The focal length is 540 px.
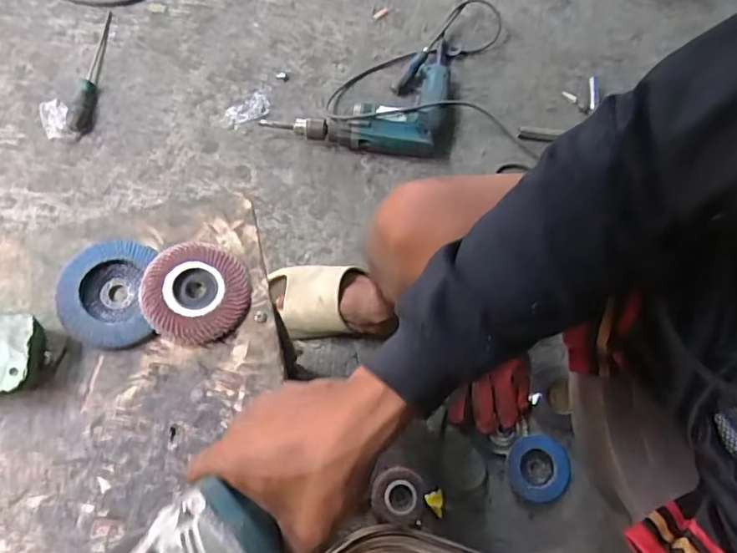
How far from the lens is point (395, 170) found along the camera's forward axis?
1048mm

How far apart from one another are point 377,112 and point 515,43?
431mm

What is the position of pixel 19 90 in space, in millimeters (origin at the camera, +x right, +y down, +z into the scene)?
(-691, -368, 1078)

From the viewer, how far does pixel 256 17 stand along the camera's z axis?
3.778ft

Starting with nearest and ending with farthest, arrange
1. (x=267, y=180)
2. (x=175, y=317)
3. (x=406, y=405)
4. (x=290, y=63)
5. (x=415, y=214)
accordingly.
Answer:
(x=406, y=405)
(x=415, y=214)
(x=175, y=317)
(x=267, y=180)
(x=290, y=63)

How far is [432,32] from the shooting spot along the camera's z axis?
1193mm

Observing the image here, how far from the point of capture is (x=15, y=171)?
3.320ft

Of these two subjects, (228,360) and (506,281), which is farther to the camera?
(228,360)

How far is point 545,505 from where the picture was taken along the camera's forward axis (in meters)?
0.857

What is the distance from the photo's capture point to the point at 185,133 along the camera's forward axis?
1.046 m

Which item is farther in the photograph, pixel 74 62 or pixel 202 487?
pixel 74 62

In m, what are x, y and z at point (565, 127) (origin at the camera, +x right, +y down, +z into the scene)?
(0.393, -0.298, 1.087)

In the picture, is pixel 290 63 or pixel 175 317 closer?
pixel 175 317

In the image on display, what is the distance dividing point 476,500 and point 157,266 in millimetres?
640

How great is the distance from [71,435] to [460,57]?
1016mm

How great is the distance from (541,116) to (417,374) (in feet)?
3.014

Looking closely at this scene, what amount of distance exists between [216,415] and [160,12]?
1011mm

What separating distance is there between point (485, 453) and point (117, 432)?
1.988ft

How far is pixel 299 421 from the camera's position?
0.332 m

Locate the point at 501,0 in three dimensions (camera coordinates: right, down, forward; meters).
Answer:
(0.304, -0.631, 1.244)

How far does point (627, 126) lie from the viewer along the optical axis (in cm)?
32.0

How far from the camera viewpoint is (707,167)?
0.955 feet

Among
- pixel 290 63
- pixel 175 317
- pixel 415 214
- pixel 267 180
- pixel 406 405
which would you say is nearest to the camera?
pixel 406 405
